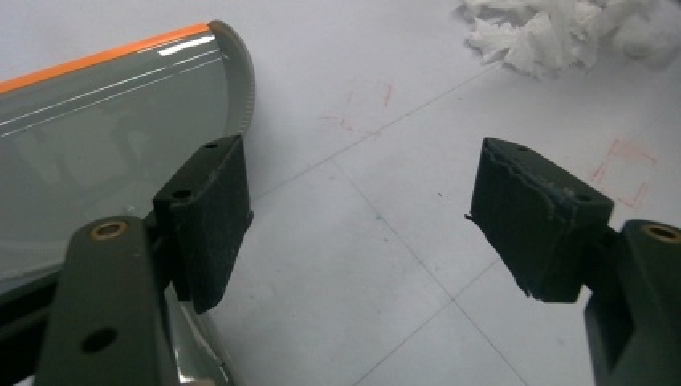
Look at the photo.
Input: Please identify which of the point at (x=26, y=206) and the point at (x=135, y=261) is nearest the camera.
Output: The point at (x=135, y=261).
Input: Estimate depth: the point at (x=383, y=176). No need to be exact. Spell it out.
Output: Seven inches.
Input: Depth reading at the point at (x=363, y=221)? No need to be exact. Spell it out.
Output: Seven inches.
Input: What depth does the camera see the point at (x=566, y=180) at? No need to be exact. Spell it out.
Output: Three inches.
